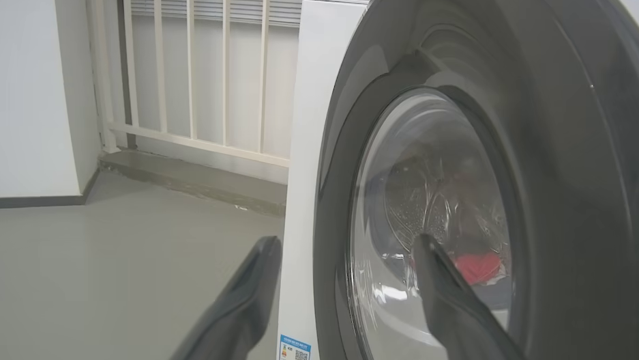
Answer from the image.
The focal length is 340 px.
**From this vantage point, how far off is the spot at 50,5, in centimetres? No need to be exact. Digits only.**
120

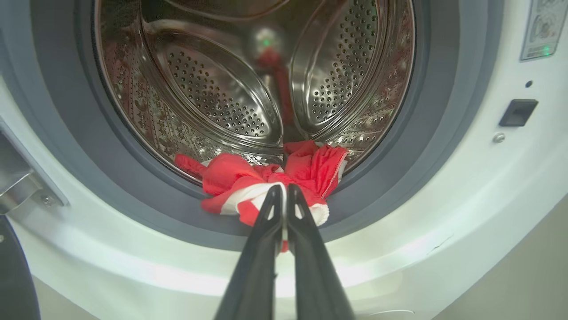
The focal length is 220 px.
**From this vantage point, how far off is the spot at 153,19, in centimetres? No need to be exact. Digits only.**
37

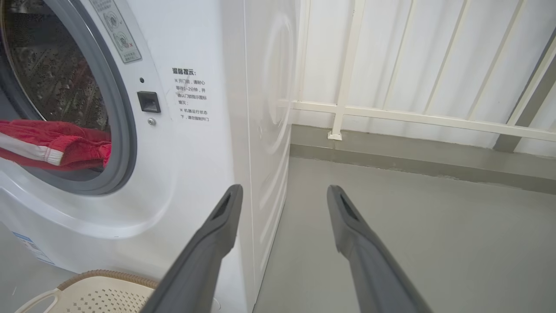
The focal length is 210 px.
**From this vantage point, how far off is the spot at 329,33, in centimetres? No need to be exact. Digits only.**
86

